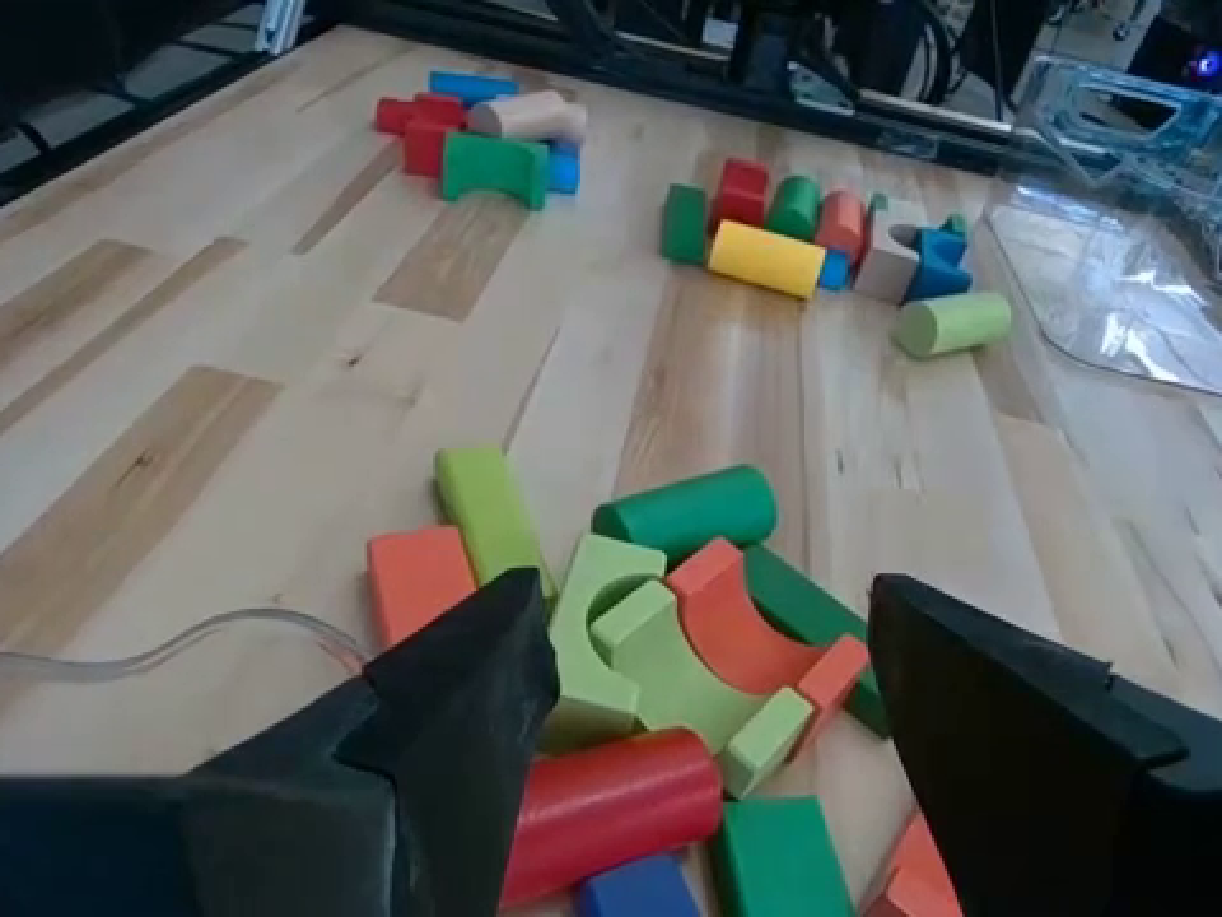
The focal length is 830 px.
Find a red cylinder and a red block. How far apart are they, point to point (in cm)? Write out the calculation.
Red cylinder: at (625, 801), depth ≈ 20.0 cm
Red block: at (742, 187), depth ≈ 47.6 cm
Gap in the image plane ≈ 24.9 cm
Depth gap = 47.6 − 20.0 = 27.6 cm
Total distance = √(gap in the image plane² + depth gap²) = √(24.9² + 27.6²) = 37.2 cm
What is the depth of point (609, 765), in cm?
20.6
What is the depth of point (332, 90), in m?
0.579
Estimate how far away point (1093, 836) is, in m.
0.062
